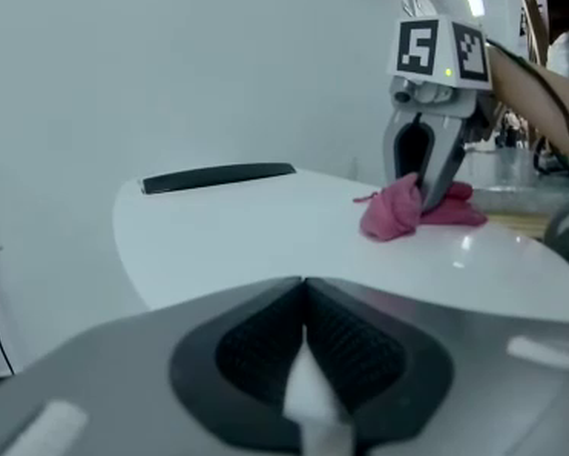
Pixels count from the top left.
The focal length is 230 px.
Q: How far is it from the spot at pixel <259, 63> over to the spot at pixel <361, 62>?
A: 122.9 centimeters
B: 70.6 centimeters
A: B
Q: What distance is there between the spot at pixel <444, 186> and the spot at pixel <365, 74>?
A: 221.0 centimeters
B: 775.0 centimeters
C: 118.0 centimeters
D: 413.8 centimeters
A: C
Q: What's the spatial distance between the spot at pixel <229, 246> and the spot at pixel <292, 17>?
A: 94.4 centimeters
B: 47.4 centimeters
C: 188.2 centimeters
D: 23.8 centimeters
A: A
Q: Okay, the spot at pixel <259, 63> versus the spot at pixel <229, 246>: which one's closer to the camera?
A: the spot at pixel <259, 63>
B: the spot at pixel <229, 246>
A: B
